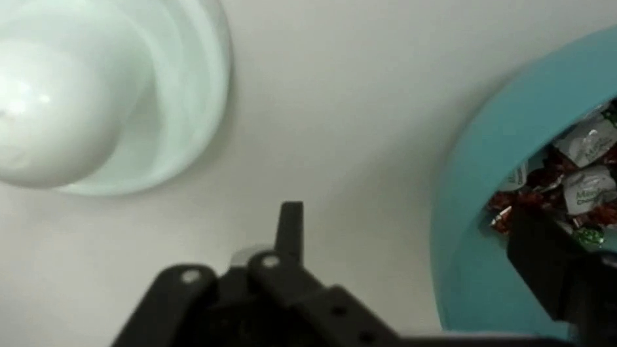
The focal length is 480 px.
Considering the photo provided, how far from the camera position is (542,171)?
0.734 ft

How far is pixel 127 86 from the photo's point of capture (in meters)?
0.14

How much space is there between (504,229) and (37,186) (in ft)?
0.68

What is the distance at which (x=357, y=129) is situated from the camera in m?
0.20

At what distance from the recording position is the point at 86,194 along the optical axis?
19.2 centimetres

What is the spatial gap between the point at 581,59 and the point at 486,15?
41 millimetres

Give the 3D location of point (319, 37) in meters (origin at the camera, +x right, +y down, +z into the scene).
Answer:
(0.004, -0.051, 0.179)

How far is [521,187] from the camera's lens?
0.761 ft

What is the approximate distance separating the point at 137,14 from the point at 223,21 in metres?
0.03

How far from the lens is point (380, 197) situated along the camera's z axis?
8.90 inches

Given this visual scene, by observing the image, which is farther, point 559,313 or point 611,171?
point 611,171

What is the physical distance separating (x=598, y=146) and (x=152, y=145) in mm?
187

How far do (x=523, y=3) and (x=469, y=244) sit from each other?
0.12 metres

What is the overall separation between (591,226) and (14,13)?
260mm

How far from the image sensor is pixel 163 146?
0.18m

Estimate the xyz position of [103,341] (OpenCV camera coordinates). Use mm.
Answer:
(-112, 92, 265)

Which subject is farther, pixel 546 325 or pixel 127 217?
pixel 546 325

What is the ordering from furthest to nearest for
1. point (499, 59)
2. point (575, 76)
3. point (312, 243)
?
1. point (312, 243)
2. point (499, 59)
3. point (575, 76)

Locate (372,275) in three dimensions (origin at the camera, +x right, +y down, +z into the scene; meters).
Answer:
(0.034, 0.055, 0.258)

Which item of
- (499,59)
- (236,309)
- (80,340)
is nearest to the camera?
(236,309)

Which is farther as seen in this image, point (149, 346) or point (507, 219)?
point (507, 219)

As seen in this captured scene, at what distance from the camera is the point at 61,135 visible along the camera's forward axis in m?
0.12

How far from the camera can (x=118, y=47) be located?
0.15 metres
